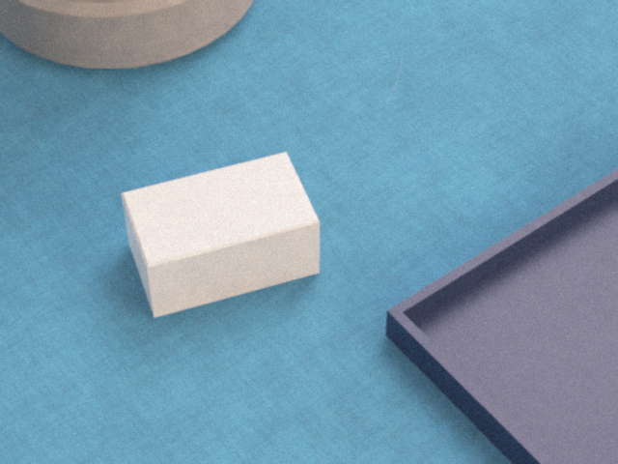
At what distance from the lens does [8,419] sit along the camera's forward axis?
1.421 ft

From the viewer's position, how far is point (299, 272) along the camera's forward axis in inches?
18.45

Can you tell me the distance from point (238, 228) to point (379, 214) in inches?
2.63

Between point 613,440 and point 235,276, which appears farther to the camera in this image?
point 235,276

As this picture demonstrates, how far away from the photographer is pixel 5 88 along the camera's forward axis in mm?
539

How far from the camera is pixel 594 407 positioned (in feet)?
1.415

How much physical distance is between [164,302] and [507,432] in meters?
0.126

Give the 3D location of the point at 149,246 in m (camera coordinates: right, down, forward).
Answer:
(-0.054, 0.005, 0.444)

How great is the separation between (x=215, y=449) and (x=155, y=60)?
18.6cm

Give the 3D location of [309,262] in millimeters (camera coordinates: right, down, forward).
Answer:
(0, 11, 466)

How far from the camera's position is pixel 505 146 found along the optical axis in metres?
0.516

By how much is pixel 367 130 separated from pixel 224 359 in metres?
0.123

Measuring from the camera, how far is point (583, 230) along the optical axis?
1.583ft

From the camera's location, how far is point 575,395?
43.4 cm

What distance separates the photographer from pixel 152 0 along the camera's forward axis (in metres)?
0.523

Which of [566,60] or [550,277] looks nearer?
[550,277]

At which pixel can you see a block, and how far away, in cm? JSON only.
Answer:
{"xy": [221, 233], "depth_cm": 44.8}

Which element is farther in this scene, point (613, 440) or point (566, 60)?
point (566, 60)
